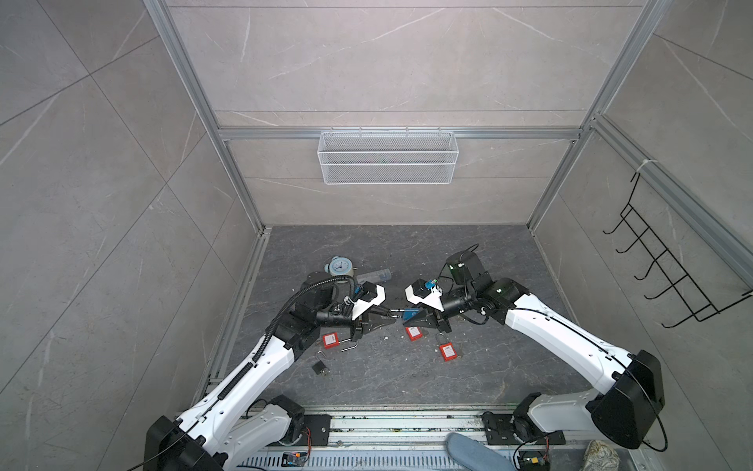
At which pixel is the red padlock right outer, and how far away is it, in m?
(448, 352), 0.871 m
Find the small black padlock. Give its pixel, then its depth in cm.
(320, 368), 85.2 cm
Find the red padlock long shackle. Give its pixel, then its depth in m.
(330, 340), 0.892 m
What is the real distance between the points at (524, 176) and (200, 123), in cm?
112.9
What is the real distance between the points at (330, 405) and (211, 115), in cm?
93.4
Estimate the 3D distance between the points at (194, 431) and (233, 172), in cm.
86.7
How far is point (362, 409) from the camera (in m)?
0.807
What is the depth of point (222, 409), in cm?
42.6
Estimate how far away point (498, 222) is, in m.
1.271
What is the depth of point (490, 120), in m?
0.920
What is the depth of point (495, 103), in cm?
87.9
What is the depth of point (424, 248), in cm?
115.6
